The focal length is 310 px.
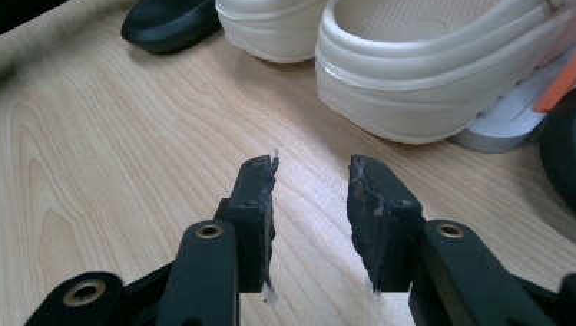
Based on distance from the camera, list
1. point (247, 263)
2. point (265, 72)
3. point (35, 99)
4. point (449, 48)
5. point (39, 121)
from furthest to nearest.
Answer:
point (35, 99)
point (39, 121)
point (265, 72)
point (449, 48)
point (247, 263)

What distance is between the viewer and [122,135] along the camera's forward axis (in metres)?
0.23

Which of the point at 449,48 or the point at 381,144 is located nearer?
the point at 449,48

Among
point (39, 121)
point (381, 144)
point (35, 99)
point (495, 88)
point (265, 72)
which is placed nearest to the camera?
point (495, 88)

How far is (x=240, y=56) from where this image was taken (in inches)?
10.01

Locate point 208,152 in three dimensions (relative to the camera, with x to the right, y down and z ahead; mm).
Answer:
(-51, -6, 200)

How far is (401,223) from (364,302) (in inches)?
2.94

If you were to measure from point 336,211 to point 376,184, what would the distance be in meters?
0.08

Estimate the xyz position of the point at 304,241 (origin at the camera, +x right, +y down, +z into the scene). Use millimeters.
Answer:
(8, 39, 154)

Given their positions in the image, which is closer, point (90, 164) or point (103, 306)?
point (103, 306)

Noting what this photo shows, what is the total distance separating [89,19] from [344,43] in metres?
0.35

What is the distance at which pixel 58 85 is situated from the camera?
0.933 ft

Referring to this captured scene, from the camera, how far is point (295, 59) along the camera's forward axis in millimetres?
208

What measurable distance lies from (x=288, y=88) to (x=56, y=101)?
209 millimetres

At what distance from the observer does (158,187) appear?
7.56 inches

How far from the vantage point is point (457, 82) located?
0.13 meters

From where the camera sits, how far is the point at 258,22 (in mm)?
186

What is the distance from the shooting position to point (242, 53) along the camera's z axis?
255 millimetres

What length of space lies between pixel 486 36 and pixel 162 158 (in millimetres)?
187

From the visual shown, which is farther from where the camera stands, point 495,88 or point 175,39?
point 175,39

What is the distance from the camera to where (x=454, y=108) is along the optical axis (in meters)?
0.14

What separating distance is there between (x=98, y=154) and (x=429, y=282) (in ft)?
0.75

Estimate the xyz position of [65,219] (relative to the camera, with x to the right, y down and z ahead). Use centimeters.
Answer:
(-13.9, 3.5, 19.2)
